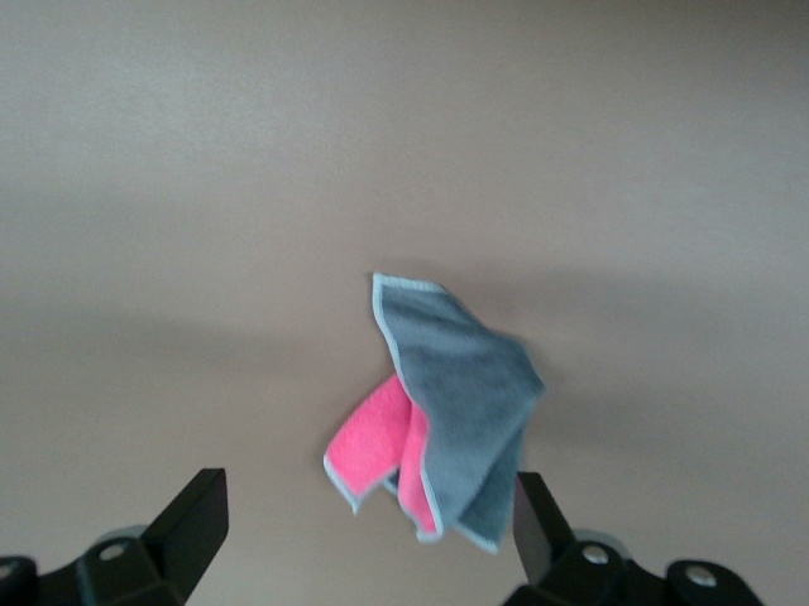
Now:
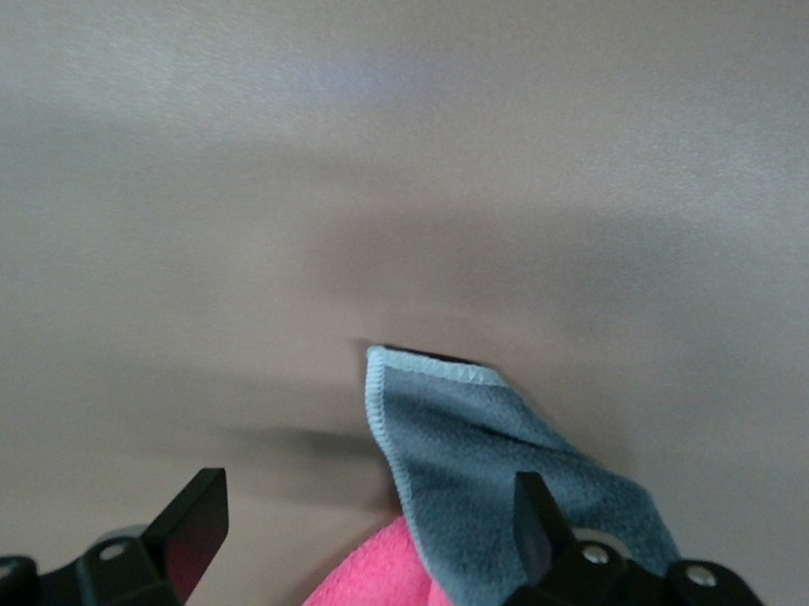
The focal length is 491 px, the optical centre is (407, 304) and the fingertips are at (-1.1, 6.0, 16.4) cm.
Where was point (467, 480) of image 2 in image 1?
[428, 344]
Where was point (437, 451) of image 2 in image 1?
[412, 329]
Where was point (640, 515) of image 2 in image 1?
[513, 352]
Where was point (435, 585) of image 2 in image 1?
[413, 403]
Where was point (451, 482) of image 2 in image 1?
[420, 346]
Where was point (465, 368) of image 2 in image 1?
[424, 284]
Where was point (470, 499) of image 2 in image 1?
[430, 353]
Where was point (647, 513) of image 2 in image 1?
[518, 352]
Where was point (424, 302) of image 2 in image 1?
[401, 250]
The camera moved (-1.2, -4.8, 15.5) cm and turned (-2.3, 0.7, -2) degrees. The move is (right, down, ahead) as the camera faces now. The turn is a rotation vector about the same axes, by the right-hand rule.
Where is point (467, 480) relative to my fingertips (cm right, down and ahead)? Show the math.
Match in image 1: (428, 344)
Lens distortion: small
With the camera's turn undone = (428, 344) rotated by (2.3, -0.7, 2) degrees = (421, 325)
Parallax in y = 325 − 480 = -155 px
Pixels from centre = 325 − 304 = 21 px
Depth = (focal length × move down − pixels from centre × move ahead) / parallax = (491 × (-4.8) − 21 × 15.5) / (-155) = (-2356.8 − 325.5) / (-155) = -2682.3 / (-155) = 17.3 cm
Right of the camera = (x − centre x) × depth / focal length = (467 − 407) × 17.3 / 491 = 2.1 cm
Down from the camera = (y − centre y) × depth / focal length = (480 − 304) × 17.3 / 491 = 6.2 cm
Offset = (right, down, depth) − fingertips = (2.1, 6.2, 17.3) − (-1.1, 6.0, 16.4) = (3.2, 0.2, 0.9) cm
If I closed now, would that point be between the fingertips? maybe
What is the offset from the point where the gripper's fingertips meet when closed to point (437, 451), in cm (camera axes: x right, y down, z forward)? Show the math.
Match in image 1: (412, 329)
Lens distortion: small
With the camera's turn undone = (412, 329) rotated by (2.3, -0.7, 2) degrees = (405, 309)
Parallax in y = 309 − 451 = -142 px
Pixels from centre = 309 − 304 = 5 px
Depth = (focal length × move down − pixels from centre × move ahead) / parallax = (491 × (-4.8) − 5 × 15.5) / (-142) = (-2356.8 − 77.5) / (-142) = -2434.3 / (-142) = 17.1 cm
Right of the camera = (x − centre x) × depth / focal length = (437 − 407) × 17.1 / 491 = 1.0 cm
Down from the camera = (y − centre y) × depth / focal length = (451 − 304) × 17.1 / 491 = 5.1 cm
Offset = (right, down, depth) − fingertips = (1.0, 5.1, 17.1) − (-1.1, 6.0, 16.4) = (2.1, -0.9, 0.7) cm
If I closed now, would that point be between the fingertips? maybe
